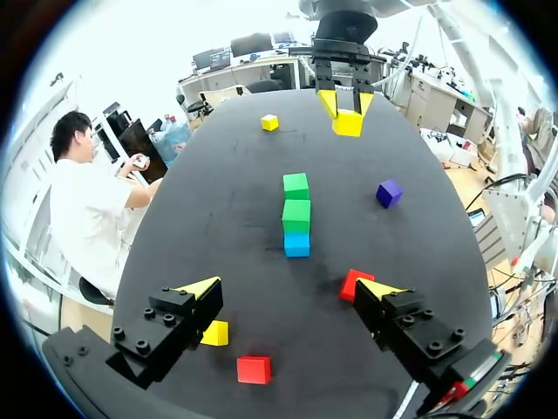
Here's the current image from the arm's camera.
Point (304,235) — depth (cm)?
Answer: Roughly 22.3 centimeters
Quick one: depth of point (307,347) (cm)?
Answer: Roughly 17.0 centimeters
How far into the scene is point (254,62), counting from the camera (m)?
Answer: Roughly 1.724 meters
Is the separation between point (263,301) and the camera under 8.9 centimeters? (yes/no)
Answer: No
